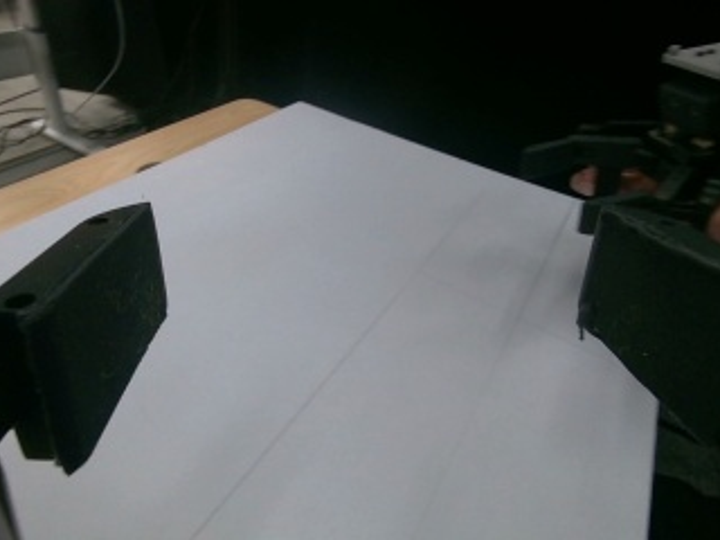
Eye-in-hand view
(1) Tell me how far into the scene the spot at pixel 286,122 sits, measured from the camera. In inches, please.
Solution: 25.3
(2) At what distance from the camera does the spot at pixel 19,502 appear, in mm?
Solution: 235
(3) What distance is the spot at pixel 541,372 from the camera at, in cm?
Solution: 36.2
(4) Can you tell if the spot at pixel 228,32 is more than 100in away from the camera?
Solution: no
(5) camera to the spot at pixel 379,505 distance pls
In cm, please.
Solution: 26.6
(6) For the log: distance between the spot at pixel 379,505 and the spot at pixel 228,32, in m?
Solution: 1.546
